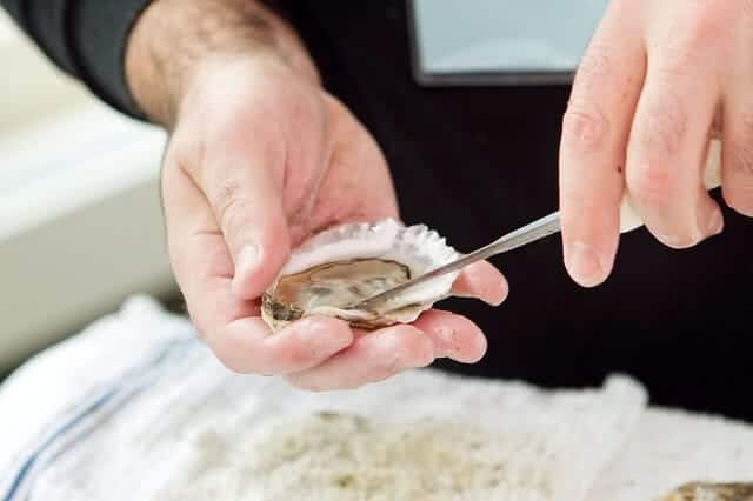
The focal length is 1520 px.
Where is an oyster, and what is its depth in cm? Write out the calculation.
Position in the image: (360, 275)
Opposite edges: (264, 296), (457, 254)
Span in the image = √((457 - 264)² + (296 - 254)²) = 198 px
True span ≈ 8.0 cm
Distance = focal length · true span / span in the image = 1520 · 8.0 / 198 = 61.4 cm
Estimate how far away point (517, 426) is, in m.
0.603
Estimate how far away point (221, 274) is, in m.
0.580
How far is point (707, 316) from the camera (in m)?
0.772
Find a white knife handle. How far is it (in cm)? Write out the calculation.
Position in the image: (708, 181)
Opposite edges: (620, 224), (720, 159)
Span in the image = √((720 - 620)² + (224 - 159)²) = 119 px
True span ≈ 3.7 cm
Distance = focal length · true span / span in the image = 1520 · 3.7 / 119 = 47.3 cm
